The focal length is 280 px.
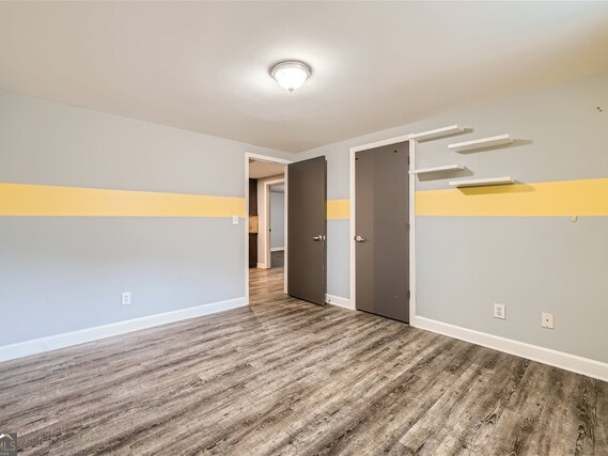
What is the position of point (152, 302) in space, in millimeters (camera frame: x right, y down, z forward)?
(-1774, 872, 3174)

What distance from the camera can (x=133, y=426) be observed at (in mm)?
1613

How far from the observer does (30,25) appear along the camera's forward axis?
5.19 ft

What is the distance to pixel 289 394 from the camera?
77.5 inches

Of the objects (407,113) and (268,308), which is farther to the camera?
(268,308)

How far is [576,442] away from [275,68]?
117 inches

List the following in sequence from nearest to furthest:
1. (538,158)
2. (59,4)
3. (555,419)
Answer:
(59,4) → (555,419) → (538,158)

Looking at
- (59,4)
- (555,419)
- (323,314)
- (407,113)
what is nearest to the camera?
(59,4)

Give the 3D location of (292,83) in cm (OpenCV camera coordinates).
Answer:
(-10, -110, 213)

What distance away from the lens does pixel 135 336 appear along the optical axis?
9.42 feet

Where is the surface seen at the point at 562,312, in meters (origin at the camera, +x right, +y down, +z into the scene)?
(2.16, 0.71, 2.46)

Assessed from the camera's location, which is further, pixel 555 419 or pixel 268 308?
pixel 268 308

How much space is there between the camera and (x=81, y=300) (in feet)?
8.84

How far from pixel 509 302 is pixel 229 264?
319cm

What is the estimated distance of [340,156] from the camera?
13.4ft

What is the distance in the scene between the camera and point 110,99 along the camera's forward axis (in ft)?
8.36

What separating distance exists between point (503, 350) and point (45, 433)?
354cm

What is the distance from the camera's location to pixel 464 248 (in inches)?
117

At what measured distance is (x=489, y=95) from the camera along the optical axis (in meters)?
2.66

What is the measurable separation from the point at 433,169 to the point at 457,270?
1090 mm

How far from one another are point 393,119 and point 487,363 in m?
2.55

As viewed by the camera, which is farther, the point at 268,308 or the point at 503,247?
the point at 268,308

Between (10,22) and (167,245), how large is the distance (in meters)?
2.24
